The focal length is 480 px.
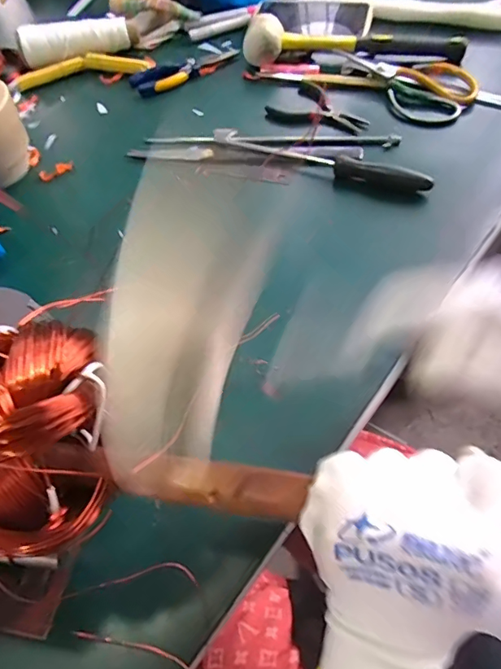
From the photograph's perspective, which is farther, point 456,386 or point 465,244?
point 465,244

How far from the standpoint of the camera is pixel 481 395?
26.7cm

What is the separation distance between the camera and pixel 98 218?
532mm

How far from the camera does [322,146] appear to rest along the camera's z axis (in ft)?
1.792

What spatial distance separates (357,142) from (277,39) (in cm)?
20.6

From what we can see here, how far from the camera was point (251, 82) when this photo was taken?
2.122 feet

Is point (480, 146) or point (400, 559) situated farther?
point (480, 146)

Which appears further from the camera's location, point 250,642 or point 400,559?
point 250,642

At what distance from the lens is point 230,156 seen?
556 mm

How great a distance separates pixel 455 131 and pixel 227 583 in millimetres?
522

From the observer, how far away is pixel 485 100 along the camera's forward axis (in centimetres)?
57.2

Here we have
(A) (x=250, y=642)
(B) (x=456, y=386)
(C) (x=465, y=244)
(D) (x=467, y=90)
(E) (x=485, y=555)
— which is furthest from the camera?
(D) (x=467, y=90)

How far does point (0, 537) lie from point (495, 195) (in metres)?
0.540

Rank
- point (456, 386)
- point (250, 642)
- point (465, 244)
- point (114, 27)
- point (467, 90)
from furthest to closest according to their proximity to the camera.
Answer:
1. point (114, 27)
2. point (467, 90)
3. point (465, 244)
4. point (250, 642)
5. point (456, 386)

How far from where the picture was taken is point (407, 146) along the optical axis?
54.5cm

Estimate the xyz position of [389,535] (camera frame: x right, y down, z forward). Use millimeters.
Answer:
(60, 86, 206)

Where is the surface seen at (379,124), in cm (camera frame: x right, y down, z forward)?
(15.1, -24.5, 56.1)

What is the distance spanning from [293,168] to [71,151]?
283mm

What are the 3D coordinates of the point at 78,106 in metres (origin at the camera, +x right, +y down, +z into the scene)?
(-0.235, -0.312, 0.657)

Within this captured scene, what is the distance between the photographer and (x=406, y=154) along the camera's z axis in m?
0.544

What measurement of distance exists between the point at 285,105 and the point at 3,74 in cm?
44.7

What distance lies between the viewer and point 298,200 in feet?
1.778

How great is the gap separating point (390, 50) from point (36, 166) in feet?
1.599
